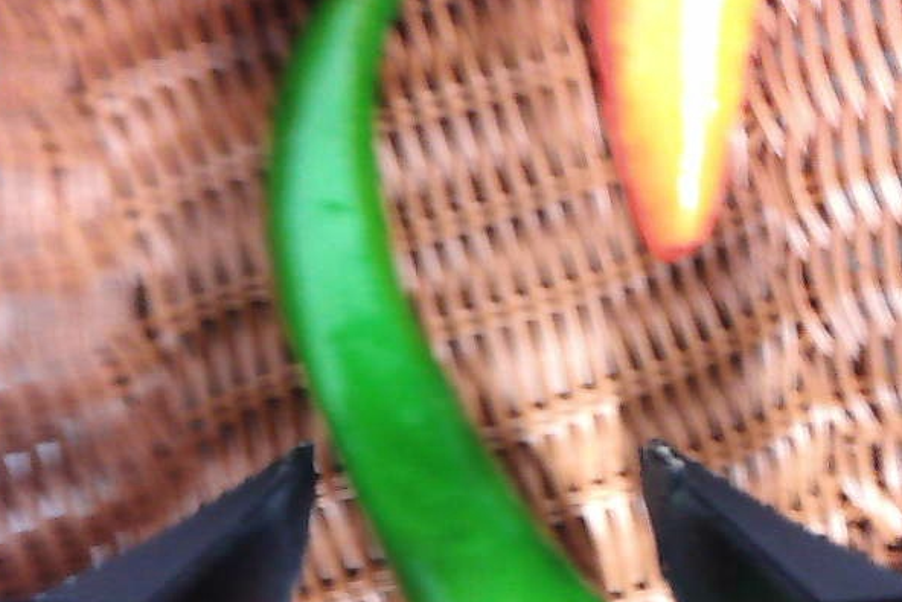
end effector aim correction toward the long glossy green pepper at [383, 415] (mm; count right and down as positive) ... (-16, -17)
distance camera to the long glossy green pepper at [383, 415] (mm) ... 115
